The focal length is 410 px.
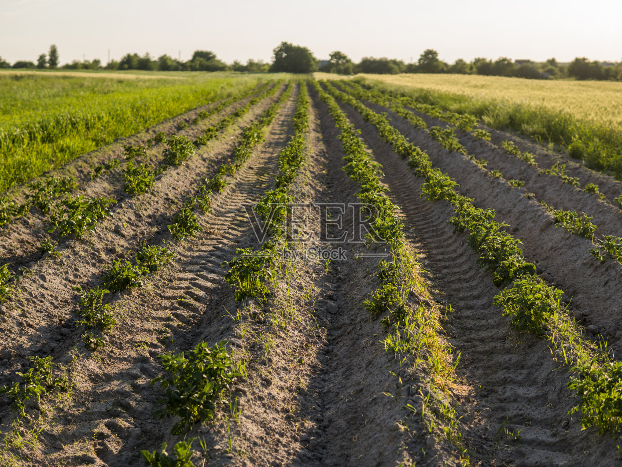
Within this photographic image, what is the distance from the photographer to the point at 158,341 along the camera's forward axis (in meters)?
4.94

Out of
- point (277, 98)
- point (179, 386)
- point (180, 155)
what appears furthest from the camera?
point (277, 98)

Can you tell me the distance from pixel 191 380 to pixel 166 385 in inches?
8.9

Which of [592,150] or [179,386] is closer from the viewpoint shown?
[179,386]

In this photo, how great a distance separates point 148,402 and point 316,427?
173 centimetres

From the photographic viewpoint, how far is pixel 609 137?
39.8ft

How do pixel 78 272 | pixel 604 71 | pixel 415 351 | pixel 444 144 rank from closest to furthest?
pixel 415 351 → pixel 78 272 → pixel 444 144 → pixel 604 71

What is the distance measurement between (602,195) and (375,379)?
24.6 ft

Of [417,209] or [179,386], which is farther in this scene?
[417,209]

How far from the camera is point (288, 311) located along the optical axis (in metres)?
5.35

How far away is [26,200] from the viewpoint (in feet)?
25.4

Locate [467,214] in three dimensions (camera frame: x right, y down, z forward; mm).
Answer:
(2767, -331, 7183)

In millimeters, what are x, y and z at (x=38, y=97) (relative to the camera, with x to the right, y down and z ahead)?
(-13042, -6492, 19548)

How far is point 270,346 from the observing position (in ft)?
15.4

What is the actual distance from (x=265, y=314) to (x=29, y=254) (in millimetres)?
4163

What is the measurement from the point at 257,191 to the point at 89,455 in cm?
721

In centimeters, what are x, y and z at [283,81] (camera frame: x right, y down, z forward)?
(-363, -2031, 5437)

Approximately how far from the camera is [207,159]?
1212 centimetres

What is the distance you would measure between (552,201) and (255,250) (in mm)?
7103

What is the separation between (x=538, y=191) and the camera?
9921 mm

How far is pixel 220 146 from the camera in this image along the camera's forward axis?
1360 cm

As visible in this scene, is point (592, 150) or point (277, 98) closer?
point (592, 150)

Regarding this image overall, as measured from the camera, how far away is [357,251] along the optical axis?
7.31m
